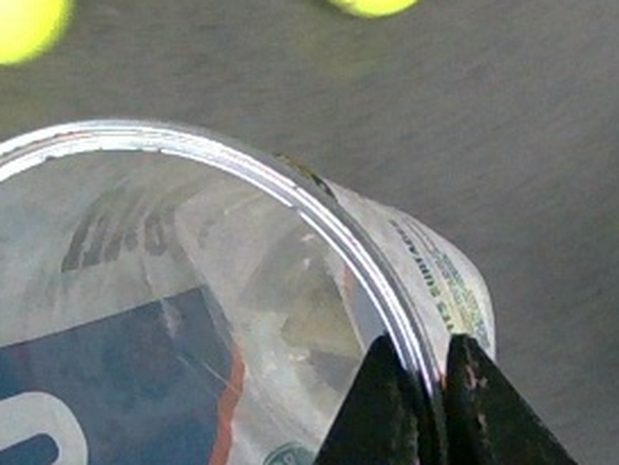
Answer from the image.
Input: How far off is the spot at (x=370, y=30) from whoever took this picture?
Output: 50.1cm.
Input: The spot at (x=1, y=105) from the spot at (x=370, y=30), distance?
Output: 20.1cm.
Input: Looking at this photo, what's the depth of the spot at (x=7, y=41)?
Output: 40.4cm.
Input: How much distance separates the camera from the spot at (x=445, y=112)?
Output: 49.3cm.
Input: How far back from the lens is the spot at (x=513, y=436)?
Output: 8.3cm.
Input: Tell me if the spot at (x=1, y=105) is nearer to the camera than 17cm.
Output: No.
